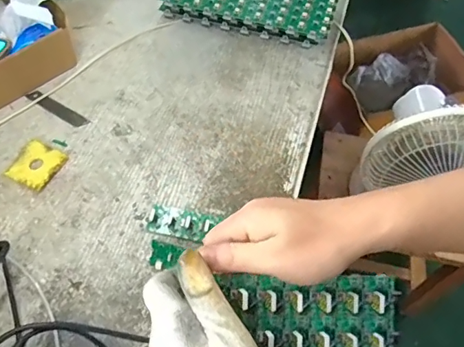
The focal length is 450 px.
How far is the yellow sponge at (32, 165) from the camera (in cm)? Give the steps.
Opposite edges: (51, 146), (20, 185)
True size ≈ 6.1 cm
Size in the image = √((51 - 20)² + (185 - 146)²) = 50 px
Distance = focal length · true size / size in the image = 450 · 6.1 / 50 = 54.9 cm
